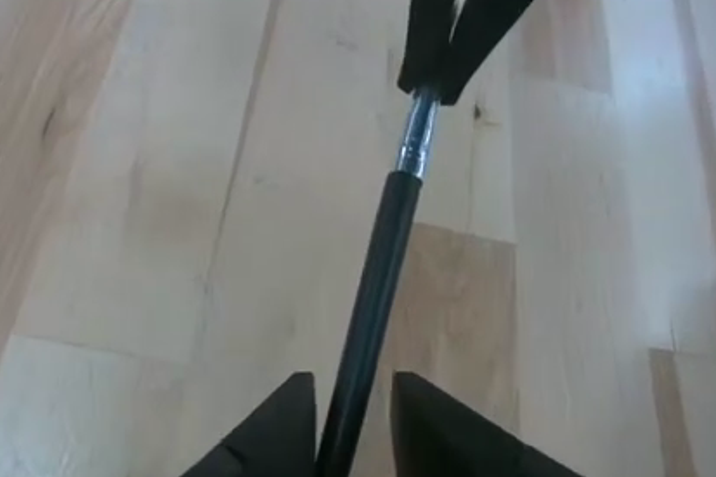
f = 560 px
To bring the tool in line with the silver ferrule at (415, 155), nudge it right.
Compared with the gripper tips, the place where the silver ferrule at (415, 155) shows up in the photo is higher.
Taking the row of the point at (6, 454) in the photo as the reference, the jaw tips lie above it.
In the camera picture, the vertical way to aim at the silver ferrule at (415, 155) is up.
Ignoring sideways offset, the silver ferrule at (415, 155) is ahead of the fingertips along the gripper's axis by 2.7 cm.
